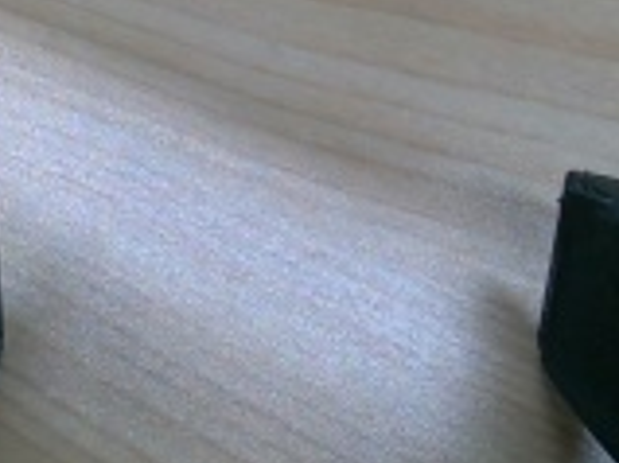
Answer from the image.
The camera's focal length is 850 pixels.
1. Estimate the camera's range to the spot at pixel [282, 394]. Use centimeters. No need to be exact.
10 cm
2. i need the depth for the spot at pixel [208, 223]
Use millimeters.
113 mm
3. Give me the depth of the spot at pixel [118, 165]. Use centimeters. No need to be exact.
12 cm
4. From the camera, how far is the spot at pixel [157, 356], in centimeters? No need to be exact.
10 cm
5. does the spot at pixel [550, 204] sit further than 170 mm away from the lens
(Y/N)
N
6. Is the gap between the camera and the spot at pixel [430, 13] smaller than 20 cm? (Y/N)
Y
